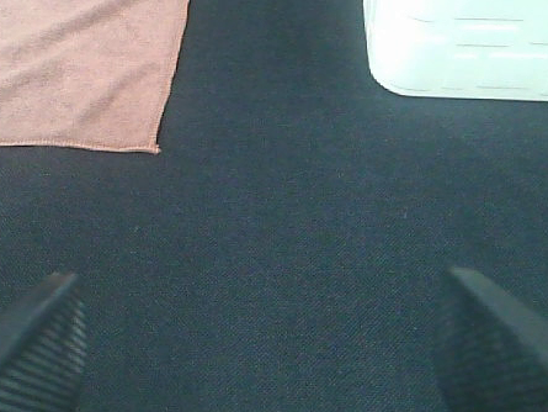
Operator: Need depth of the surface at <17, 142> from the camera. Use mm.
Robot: Depth: 443 mm.
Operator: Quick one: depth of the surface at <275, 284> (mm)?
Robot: Approximately 390 mm.
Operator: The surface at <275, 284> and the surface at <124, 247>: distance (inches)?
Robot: Just about 4 in.
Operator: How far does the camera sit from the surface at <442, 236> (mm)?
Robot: It's 416 mm away.
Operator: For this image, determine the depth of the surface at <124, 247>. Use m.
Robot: It's about 0.40 m away.
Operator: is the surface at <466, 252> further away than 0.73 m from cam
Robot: no
